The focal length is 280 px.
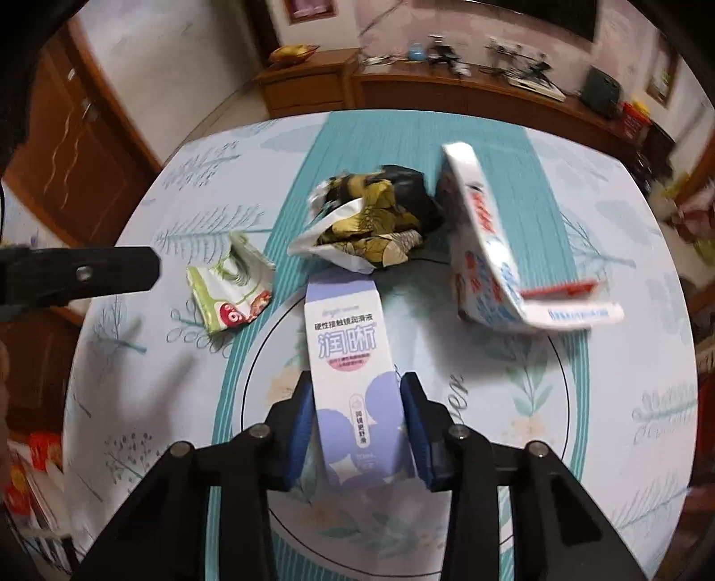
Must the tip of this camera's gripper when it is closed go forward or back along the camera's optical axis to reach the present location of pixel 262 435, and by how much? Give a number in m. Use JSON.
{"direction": "back", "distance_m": 0.053}

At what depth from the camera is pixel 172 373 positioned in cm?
16.2

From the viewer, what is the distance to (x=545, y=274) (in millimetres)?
157

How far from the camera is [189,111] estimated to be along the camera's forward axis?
1.539 meters

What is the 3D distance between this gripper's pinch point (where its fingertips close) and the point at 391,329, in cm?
4.1

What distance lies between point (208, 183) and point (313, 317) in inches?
9.28

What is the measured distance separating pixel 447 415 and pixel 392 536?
88mm

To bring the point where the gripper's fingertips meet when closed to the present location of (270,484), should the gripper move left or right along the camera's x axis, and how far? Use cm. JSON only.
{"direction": "left", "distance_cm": 2.7}

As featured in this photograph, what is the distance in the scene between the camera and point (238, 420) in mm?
145

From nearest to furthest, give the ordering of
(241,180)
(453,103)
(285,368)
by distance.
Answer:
(285,368) < (241,180) < (453,103)

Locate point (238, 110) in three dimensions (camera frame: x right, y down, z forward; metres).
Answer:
(-1.095, -1.811, 1.843)

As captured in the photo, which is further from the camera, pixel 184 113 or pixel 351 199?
pixel 184 113

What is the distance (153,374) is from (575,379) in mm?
297

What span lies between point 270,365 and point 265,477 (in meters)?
0.096

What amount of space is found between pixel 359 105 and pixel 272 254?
142.9cm

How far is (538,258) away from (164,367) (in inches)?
11.24

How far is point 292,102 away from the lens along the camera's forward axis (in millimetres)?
1083

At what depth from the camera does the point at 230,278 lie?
17.2 cm

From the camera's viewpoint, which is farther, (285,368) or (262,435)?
(285,368)

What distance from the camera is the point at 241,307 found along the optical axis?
0.166m

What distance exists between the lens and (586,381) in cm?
12.5

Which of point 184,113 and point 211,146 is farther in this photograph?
point 184,113

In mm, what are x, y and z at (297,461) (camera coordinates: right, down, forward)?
(-20, 50, 78)

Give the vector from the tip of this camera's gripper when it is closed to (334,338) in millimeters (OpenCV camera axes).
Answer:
(-12, -23, -9)

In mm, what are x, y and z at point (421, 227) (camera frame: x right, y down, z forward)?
(35, -44, 144)

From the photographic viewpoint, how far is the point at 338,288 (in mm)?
134

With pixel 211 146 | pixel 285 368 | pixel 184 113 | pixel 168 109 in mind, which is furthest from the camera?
pixel 184 113
